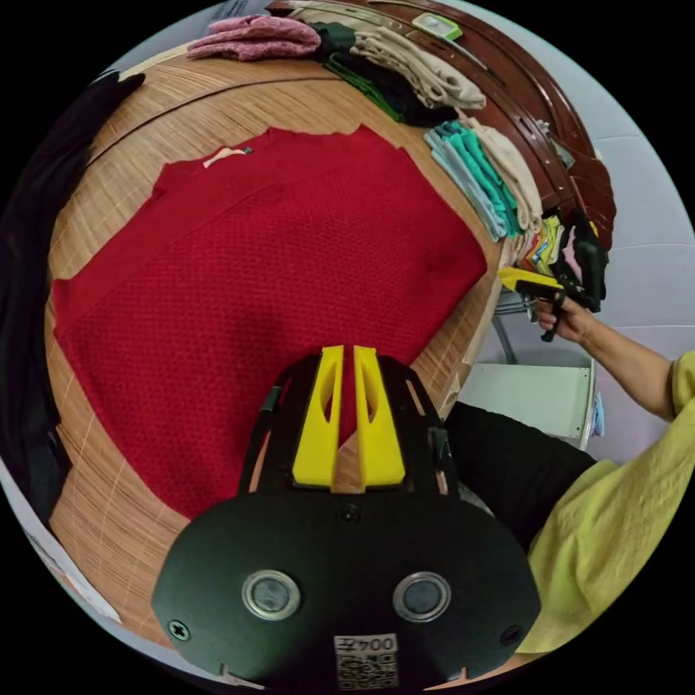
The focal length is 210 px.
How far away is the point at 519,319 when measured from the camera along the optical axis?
115.9cm

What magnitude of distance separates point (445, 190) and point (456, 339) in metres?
0.339

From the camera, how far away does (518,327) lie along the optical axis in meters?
1.204

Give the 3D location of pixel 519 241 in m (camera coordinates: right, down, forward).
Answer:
(0.605, -0.379, 0.531)

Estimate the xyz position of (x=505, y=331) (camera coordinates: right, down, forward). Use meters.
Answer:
(1.199, -0.129, 1.321)

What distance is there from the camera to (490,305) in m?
0.385

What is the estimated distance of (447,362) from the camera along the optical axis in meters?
0.310

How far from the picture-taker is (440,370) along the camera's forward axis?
0.301m

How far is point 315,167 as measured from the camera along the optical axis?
0.649 ft

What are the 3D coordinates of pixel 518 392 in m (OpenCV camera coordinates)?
(0.863, 0.217, 0.827)

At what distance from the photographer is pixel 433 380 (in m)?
0.294

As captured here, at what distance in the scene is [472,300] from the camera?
35.0 centimetres

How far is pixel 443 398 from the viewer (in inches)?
11.98
